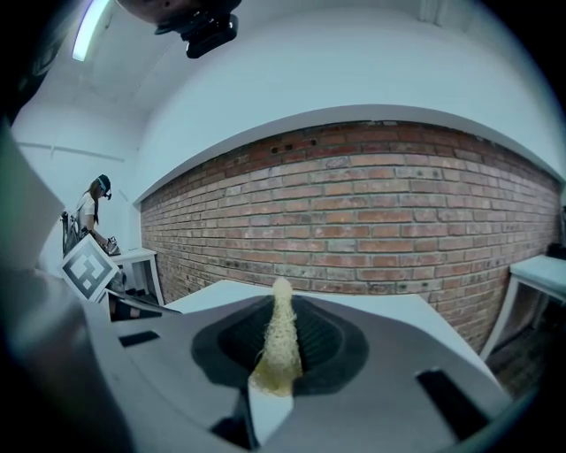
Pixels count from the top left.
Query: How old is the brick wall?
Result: Can't tell from the photo
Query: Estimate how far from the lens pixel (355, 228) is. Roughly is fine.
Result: 490 mm or so.
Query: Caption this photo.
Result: A wide-angle gripper view of a yellowish, rough-textured object in front of a brick wall, with a person working at the left.
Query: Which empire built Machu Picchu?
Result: The Inca Empire
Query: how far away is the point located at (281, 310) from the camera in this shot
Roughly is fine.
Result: The point located at (281, 310) sits about 102 mm away.
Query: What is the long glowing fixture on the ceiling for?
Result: Lighting the room
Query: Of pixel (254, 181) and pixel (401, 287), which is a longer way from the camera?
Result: It's pixel (254, 181).
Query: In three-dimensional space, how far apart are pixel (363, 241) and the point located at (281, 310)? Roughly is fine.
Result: roughly 491 mm
